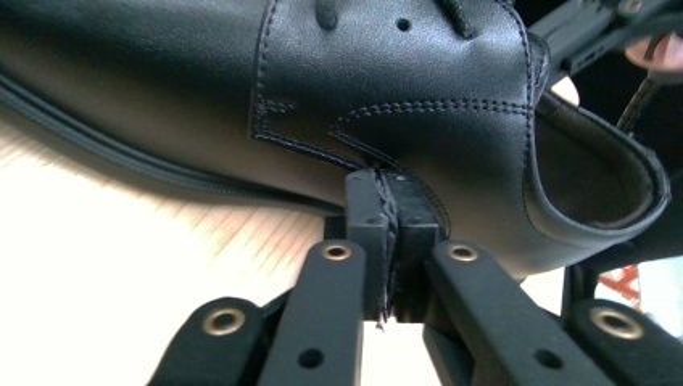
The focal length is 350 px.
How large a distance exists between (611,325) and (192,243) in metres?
0.125

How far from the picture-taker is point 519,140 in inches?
4.32

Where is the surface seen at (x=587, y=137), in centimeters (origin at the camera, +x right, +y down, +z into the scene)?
(10.6, -2.4, 14.9)

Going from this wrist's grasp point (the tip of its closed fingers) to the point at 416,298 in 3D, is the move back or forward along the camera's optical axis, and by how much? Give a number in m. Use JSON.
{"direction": "back", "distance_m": 0.026}

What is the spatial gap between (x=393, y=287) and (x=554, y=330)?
38mm

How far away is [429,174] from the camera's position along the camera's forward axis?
4.04 inches

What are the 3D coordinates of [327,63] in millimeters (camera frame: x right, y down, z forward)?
(-4, -39, 104)

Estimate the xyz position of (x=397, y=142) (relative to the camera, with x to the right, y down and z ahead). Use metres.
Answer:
(0.017, -0.015, 0.106)

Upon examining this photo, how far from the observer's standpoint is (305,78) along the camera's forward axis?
0.344 feet

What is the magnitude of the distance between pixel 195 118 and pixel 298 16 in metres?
0.045

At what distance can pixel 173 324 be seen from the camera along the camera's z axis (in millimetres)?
119

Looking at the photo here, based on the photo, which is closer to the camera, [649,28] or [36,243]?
[36,243]

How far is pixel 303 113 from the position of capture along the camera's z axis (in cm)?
11.0

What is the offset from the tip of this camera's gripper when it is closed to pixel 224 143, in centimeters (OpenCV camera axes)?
(-4.9, -1.8, 0.5)

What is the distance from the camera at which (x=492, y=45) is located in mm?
99

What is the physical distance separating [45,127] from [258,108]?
59mm

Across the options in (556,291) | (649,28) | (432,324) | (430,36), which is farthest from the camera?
(556,291)

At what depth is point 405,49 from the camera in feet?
0.339

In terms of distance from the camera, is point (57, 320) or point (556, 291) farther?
point (556, 291)

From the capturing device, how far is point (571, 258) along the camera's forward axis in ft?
0.451

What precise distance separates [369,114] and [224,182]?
0.062 metres

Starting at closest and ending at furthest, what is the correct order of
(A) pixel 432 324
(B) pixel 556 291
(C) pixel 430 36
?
1. (A) pixel 432 324
2. (C) pixel 430 36
3. (B) pixel 556 291

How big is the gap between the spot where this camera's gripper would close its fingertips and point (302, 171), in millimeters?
28

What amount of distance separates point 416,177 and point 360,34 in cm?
4.5

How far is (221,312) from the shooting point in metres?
0.060

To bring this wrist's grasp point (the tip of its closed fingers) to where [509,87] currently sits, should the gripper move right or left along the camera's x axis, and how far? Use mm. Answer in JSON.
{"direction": "right", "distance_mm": 38}

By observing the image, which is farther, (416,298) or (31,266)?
(31,266)
